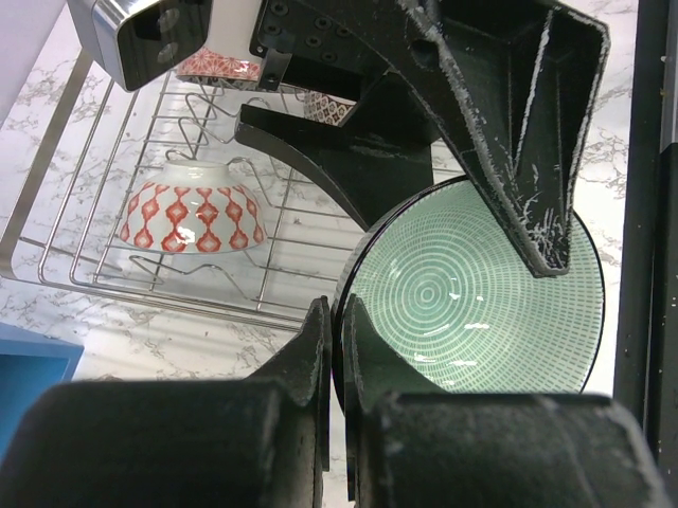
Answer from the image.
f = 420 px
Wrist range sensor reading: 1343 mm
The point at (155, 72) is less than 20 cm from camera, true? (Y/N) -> Y.
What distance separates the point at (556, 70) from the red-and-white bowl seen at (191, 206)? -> 24.0 cm.
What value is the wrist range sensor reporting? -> 1343 mm
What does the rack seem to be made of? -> The rack seems to be made of metal wire.
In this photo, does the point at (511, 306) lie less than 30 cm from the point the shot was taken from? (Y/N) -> Y.
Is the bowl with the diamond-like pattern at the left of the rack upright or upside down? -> It is upside down.
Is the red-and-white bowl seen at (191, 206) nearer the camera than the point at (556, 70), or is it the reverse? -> The point at (556, 70).
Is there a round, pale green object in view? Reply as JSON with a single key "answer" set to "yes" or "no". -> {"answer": "yes"}
